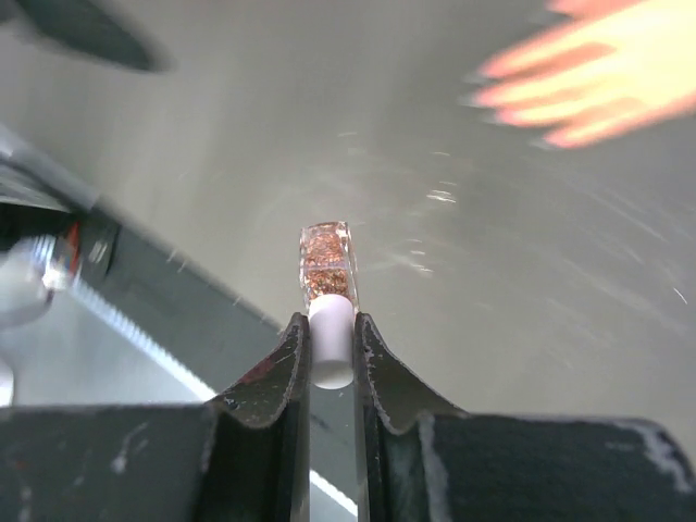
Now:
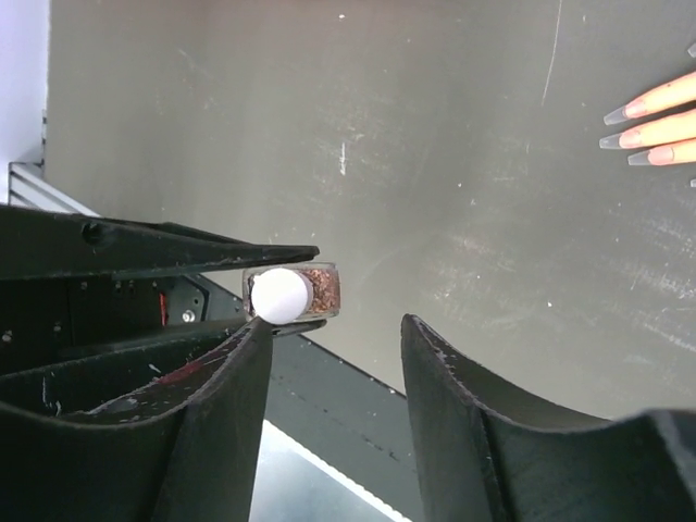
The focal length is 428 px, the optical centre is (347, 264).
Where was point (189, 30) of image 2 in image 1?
out of view
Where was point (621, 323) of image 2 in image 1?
[477, 273]
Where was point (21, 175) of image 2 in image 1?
out of view
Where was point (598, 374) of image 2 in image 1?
[455, 320]
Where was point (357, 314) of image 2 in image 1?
[253, 255]
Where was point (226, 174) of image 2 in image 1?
[141, 109]
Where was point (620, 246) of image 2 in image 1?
[480, 200]
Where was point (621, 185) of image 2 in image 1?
[484, 143]
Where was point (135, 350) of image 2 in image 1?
moved
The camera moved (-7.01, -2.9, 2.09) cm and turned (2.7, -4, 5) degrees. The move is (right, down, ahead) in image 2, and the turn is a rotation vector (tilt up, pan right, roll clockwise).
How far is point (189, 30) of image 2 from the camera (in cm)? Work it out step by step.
In image 1: out of view, so can't triangulate
Depth ≈ 42.1 cm
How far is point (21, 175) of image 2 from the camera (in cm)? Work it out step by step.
In image 1: out of view, so can't triangulate
Depth ≈ 61.2 cm
